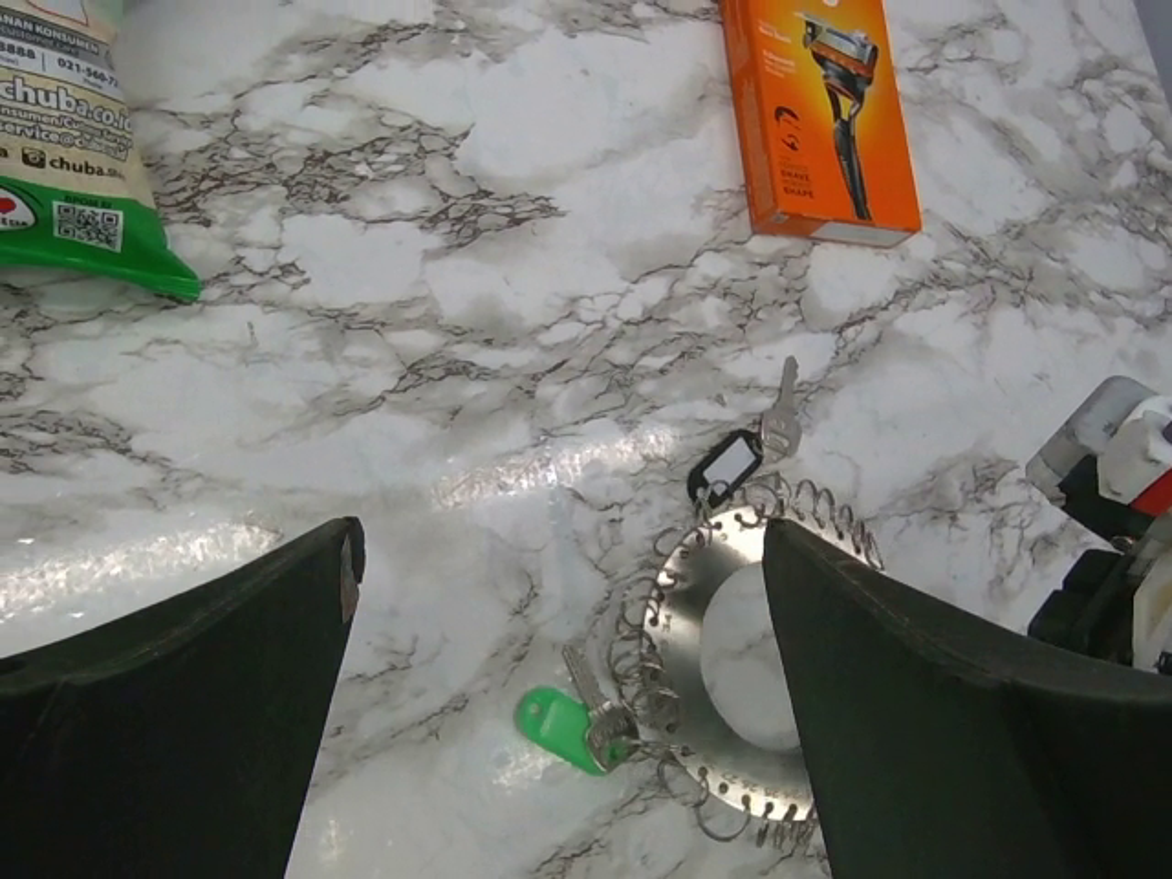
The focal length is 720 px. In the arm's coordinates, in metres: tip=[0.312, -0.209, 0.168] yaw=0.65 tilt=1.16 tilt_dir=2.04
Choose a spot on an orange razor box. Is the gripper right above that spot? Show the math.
Orange razor box: pixel (812, 72)
Going straight down, the gripper lands at: (430, 582)
Error right in the picture ≈ 0.188 m
Error up in the picture ≈ 0.279 m
Picture right, in the arm's axes = (cos(yaw), sin(yaw)) = (cos(0.65), sin(0.65)) = (0.796, 0.605)
Picture up, in the arm's axes = (-sin(yaw), cos(yaw)) = (-0.605, 0.796)
Move = error right × picture right + error up × picture up = 0.188 × (0.796, 0.605) + 0.279 × (-0.605, 0.796) = (-0.019, 0.336) m
New position = tip + move = (0.312, -0.209) + (-0.019, 0.336) = (0.293, 0.127) m
Length of the move = √((-0.019)² + 0.336²) = 0.337 m
Lined up (within 0.02 m)? 0.337 ≥ 0.02, so no
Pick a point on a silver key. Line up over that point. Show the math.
Silver key: pixel (779, 420)
Going straight down, the gripper lands at: (430, 582)
Error right in the picture ≈ 0.171 m
Error up in the picture ≈ 0.085 m
Picture right, in the arm's axes = (cos(yaw), sin(yaw)) = (cos(0.65), sin(0.65)) = (0.796, 0.605)
Picture up, in the arm's axes = (-sin(yaw), cos(yaw)) = (-0.605, 0.796)
Move = error right × picture right + error up × picture up = 0.171 × (0.796, 0.605) + 0.085 × (-0.605, 0.796) = (0.085, 0.171) m
New position = tip + move = (0.312, -0.209) + (0.085, 0.171) = (0.397, -0.038) m
Length of the move = √(0.085² + 0.171²) = 0.191 m
Lined up to begin with (within 0.02 m)? 0.191 ≥ 0.02, so no
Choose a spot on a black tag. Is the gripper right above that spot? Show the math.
Black tag: pixel (735, 458)
Going straight down, the gripper lands at: (430, 582)
Error right in the picture ≈ 0.143 m
Error up in the picture ≈ 0.062 m
Picture right, in the arm's axes = (cos(yaw), sin(yaw)) = (cos(0.65), sin(0.65)) = (0.796, 0.605)
Picture up, in the arm's axes = (-sin(yaw), cos(yaw)) = (-0.605, 0.796)
Move = error right × picture right + error up × picture up = 0.143 × (0.796, 0.605) + 0.062 × (-0.605, 0.796) = (0.076, 0.136) m
New position = tip + move = (0.312, -0.209) + (0.076, 0.136) = (0.388, -0.073) m
Length of the move = √(0.076² + 0.136²) = 0.156 m
Lined up (within 0.02 m)? 0.156 ≥ 0.02, so no
